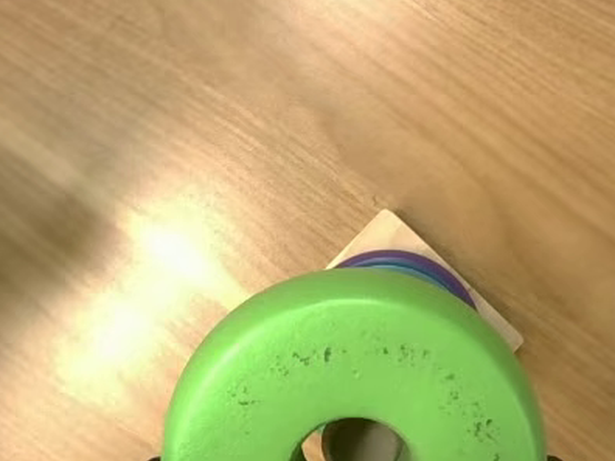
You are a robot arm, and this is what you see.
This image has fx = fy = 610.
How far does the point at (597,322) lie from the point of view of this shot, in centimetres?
I'd say 26.4 cm.
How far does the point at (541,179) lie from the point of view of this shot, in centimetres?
I'd say 27.3 cm.
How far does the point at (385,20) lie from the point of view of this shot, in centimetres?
I'd say 29.0 cm.
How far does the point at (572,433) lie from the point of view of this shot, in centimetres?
I'd say 26.2 cm.
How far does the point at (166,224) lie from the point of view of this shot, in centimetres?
I'd say 29.6 cm.
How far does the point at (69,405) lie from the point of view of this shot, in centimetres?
I'd say 29.5 cm.
